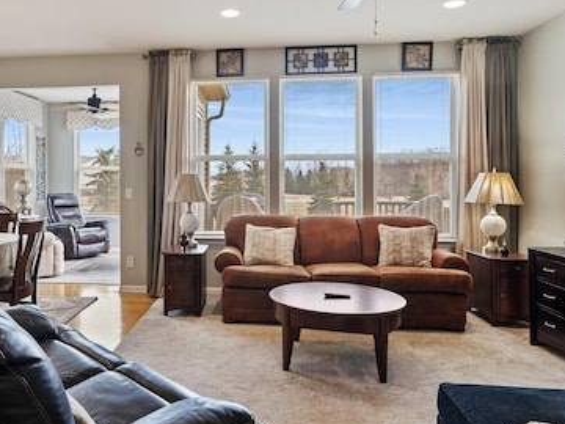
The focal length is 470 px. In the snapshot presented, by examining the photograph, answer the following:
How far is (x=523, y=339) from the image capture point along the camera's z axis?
417 centimetres

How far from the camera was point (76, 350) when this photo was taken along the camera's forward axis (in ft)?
6.74

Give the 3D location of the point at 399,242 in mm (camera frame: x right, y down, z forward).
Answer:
(1039, 268, 4644)

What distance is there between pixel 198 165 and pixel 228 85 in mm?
970

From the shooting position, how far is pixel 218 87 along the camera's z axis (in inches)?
205

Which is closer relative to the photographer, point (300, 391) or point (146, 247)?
point (300, 391)

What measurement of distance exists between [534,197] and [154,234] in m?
3.82

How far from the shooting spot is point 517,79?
5170mm

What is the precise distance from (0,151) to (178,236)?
3628 millimetres

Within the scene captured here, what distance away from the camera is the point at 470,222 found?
17.1ft

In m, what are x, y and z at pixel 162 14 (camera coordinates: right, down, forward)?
(-1.04, -1.71, 3.85)

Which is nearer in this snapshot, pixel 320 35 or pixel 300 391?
pixel 300 391

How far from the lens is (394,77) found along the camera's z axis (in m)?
5.25

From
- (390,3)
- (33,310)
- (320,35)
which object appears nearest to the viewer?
(33,310)

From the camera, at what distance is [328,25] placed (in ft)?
14.6

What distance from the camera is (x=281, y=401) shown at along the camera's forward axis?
2.80 m

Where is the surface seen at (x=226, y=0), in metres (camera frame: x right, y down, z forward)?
(-0.45, -1.70, 3.65)

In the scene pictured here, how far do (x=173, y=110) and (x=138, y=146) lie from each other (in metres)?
0.57

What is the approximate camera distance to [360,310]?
3158 mm

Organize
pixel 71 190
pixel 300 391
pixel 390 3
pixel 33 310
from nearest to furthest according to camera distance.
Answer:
pixel 33 310
pixel 300 391
pixel 390 3
pixel 71 190

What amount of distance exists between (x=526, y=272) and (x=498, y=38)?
92.8 inches

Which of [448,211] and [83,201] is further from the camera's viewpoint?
[83,201]

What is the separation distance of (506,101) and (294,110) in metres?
2.10
